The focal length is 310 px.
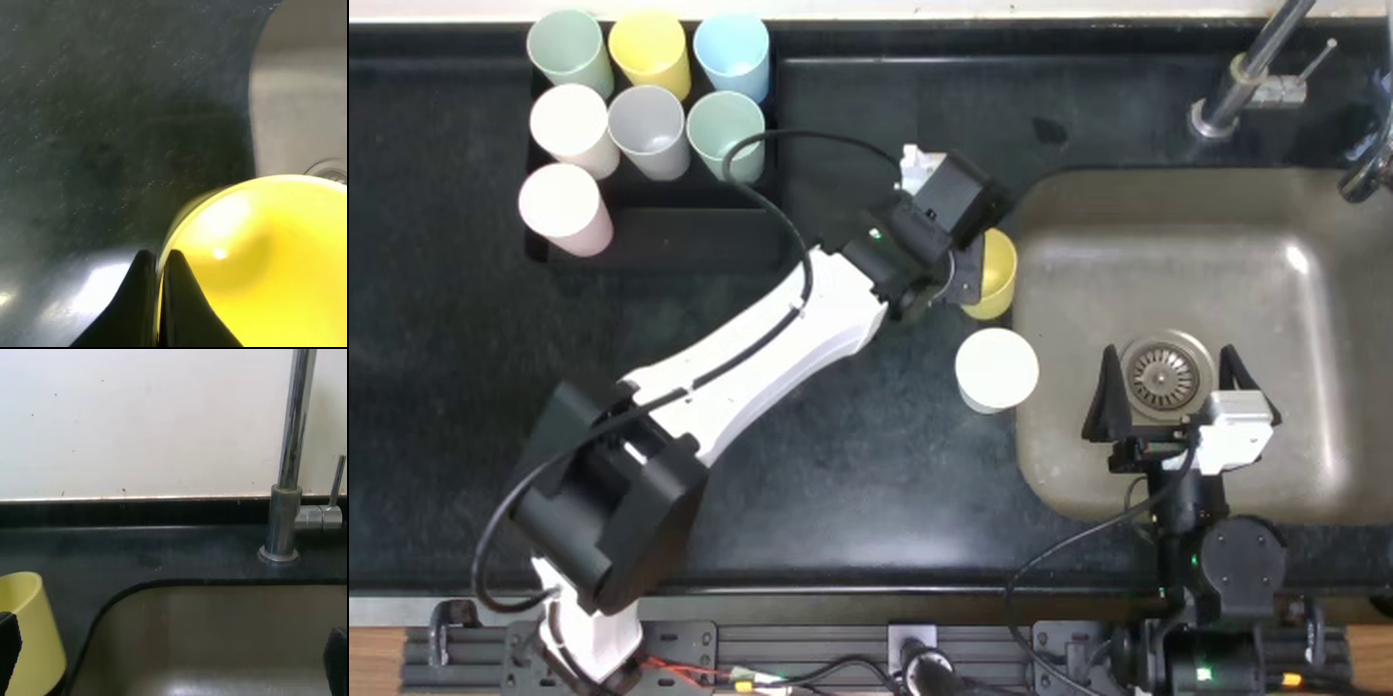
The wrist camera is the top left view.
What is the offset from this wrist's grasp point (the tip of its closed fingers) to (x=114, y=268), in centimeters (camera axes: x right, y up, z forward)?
(-2.1, -1.2, 6.0)

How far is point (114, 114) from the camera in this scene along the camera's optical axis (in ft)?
0.509

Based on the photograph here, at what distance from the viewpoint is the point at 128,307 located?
0.210 ft

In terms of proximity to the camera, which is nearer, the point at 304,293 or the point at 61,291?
the point at 304,293

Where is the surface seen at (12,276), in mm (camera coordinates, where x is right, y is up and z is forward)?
(-76, -49, 141)

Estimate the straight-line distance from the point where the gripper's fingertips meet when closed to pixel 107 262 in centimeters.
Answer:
6.4

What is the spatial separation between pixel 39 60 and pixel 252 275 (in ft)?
0.465

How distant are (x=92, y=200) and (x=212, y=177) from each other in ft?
0.214

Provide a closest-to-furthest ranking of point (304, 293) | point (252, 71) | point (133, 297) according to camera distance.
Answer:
point (133, 297) < point (304, 293) < point (252, 71)

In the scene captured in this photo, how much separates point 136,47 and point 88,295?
12.7 centimetres

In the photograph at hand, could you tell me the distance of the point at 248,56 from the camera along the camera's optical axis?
0.178 metres

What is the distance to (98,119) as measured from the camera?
0.501 ft

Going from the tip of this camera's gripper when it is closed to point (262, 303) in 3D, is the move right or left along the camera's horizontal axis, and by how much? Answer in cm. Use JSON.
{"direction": "right", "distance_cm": 4.7}

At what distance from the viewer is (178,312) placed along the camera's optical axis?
0.063m

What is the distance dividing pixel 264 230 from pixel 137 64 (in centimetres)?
10.2

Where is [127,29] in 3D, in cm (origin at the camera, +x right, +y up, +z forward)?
(-2.3, 7.3, 15.6)

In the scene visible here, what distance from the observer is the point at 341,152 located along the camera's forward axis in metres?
0.199

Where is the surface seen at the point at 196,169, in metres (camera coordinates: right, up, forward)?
(0.012, 0.002, 0.169)

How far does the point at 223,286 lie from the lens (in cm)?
14.9

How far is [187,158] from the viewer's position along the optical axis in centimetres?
16.8

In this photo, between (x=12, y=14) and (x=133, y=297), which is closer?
(x=133, y=297)

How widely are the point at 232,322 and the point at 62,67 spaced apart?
140mm

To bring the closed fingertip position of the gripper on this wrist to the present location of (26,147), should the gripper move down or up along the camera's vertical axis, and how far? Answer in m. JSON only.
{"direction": "up", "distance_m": 0.048}

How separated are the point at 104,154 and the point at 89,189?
0.061ft

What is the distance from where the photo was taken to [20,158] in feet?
0.465

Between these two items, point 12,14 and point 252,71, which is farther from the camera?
point 252,71

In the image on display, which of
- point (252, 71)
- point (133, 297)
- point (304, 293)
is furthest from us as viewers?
point (252, 71)
